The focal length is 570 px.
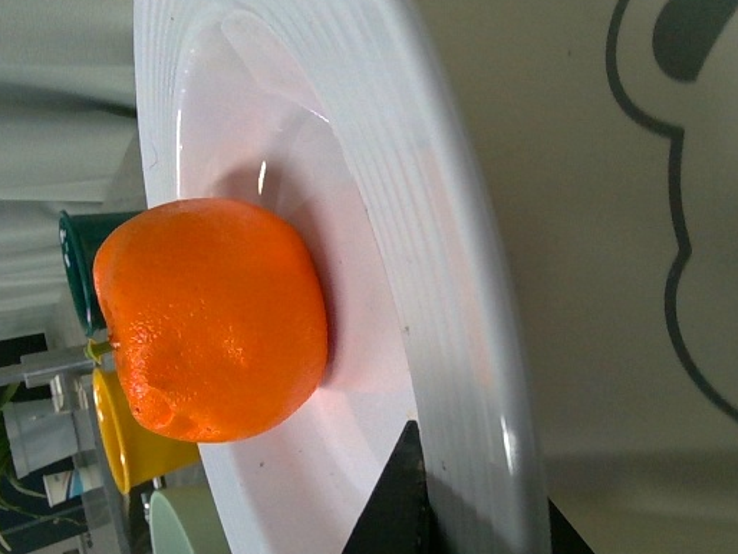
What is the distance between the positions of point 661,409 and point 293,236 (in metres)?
0.104

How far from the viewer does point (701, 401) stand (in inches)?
3.91

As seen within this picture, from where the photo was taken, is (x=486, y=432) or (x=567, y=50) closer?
(x=486, y=432)

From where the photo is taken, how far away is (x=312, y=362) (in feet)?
0.515

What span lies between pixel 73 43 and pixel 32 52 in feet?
0.068

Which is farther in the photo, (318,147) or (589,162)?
(318,147)

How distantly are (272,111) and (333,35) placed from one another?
0.303 ft

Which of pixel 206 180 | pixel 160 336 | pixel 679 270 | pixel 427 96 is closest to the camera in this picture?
pixel 427 96

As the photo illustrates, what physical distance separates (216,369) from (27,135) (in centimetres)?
36.7

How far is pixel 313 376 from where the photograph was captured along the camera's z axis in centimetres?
16.2

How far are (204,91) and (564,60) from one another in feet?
0.346

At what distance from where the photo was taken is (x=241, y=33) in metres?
0.136

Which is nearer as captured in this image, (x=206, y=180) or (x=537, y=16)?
(x=537, y=16)

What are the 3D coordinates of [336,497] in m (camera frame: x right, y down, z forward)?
(-0.010, 0.071, 0.180)

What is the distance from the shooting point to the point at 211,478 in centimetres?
22.3

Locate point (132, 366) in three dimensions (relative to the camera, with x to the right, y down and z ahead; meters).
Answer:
(-0.058, 0.022, 0.142)

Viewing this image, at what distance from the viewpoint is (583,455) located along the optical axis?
0.124m

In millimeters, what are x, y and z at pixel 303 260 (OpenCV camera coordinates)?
(-18, -4, 161)

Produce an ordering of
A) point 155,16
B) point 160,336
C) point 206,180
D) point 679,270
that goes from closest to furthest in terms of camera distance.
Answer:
point 679,270 < point 160,336 < point 155,16 < point 206,180

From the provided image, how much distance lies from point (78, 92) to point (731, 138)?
392 millimetres

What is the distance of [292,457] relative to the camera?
0.196 m

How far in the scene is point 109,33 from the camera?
31.7 cm

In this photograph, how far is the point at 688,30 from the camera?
93 millimetres
